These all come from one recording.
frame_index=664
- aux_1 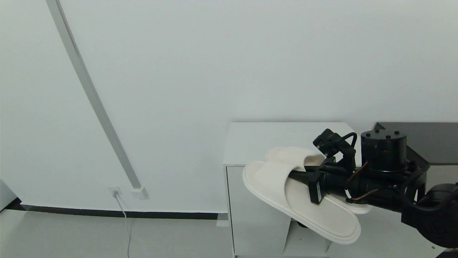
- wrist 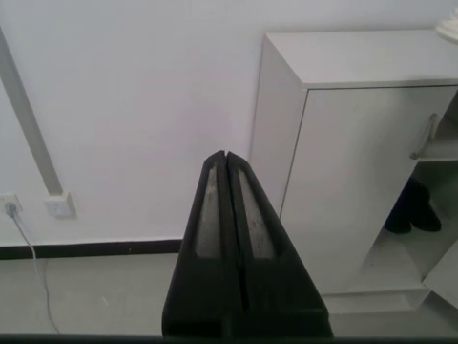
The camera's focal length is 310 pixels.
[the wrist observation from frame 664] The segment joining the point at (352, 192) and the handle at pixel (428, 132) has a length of 16 centimetres.
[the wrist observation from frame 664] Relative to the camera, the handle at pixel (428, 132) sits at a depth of 55 centimetres.
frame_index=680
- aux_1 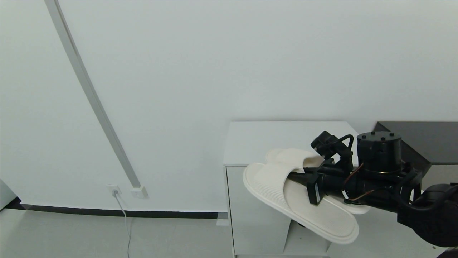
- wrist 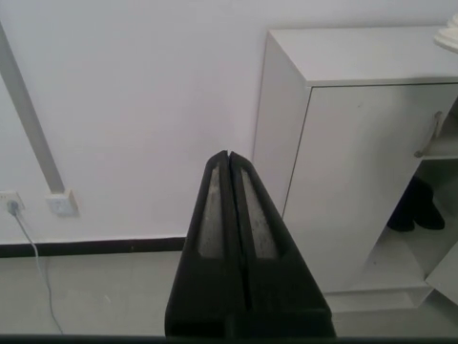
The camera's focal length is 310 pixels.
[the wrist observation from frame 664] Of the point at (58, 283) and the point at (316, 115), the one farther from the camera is the point at (58, 283).
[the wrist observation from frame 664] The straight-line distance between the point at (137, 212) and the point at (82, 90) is 42 centimetres.
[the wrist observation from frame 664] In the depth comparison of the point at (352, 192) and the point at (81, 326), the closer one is the point at (352, 192).
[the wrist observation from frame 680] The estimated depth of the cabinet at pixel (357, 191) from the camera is 63 centimetres.
